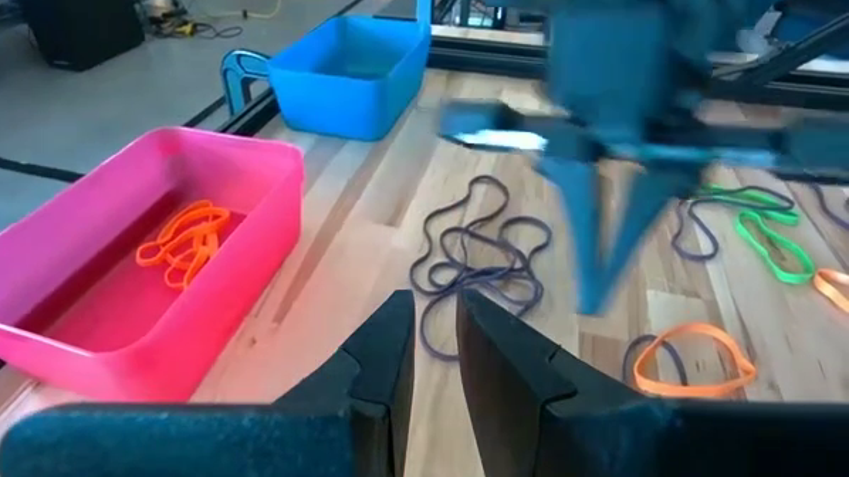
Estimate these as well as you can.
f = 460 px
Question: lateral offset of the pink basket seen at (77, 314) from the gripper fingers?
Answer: 213mm to the left

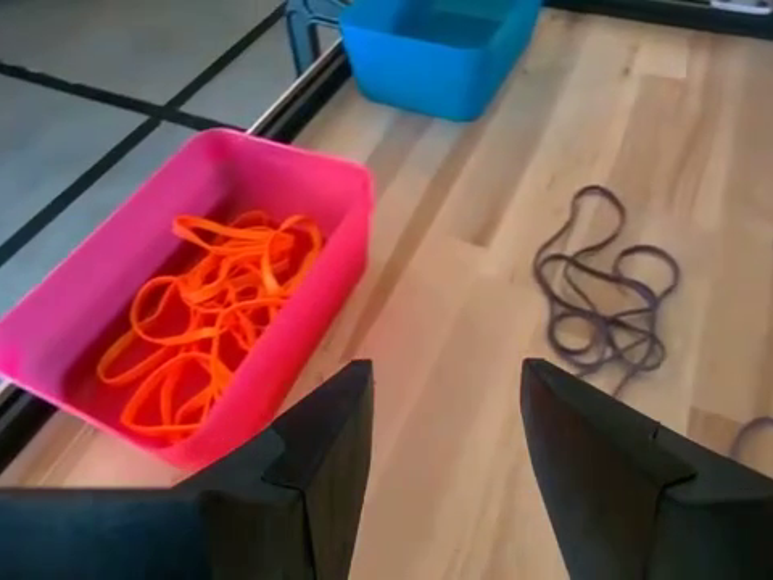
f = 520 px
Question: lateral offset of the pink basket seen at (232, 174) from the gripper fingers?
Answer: 127mm to the left

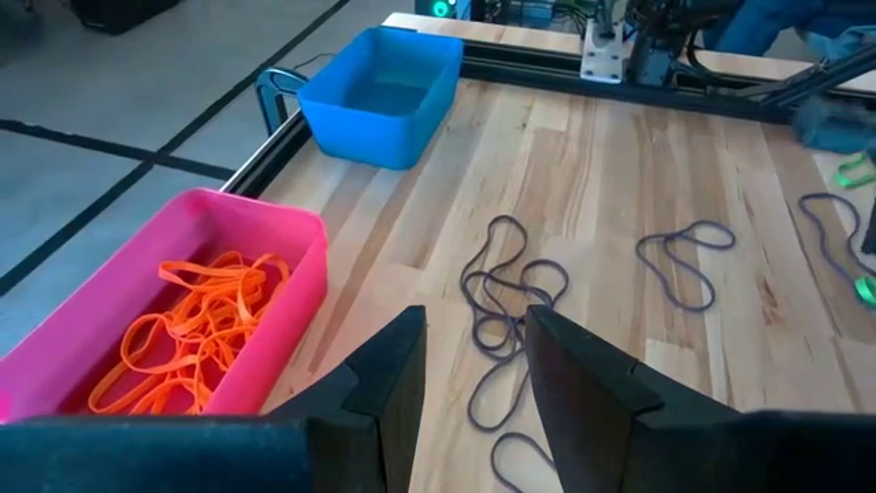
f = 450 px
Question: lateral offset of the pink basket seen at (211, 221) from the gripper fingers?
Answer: 196mm to the left

